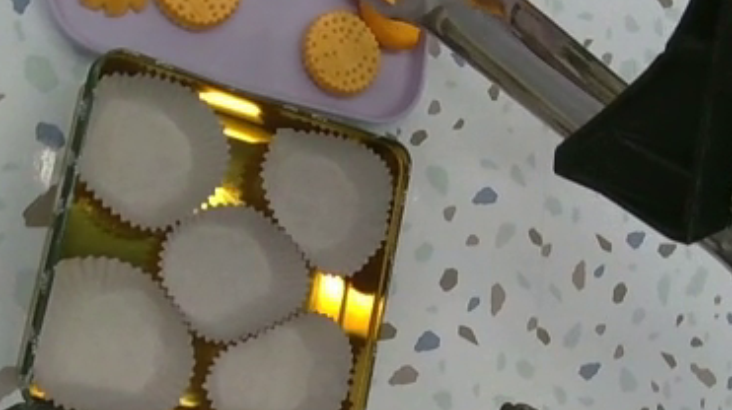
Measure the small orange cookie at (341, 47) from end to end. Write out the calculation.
Real size ≈ 4.8 cm
Opposite edges: (341, 12), (341, 95)
Apparent size = 95 − 12 = 83 px
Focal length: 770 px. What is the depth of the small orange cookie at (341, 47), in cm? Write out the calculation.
Distance from the camera = focal length × real size ÷ apparent size = 770 × 4.8 ÷ 83 = 44.5 cm
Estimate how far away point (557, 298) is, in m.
0.52
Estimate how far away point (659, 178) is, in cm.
27.4
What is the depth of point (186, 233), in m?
0.39
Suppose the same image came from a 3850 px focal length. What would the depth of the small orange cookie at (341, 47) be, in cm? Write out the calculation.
Distance from the camera = focal length × real size ÷ apparent size = 3850 × 4.8 ÷ 83 = 222.7 cm
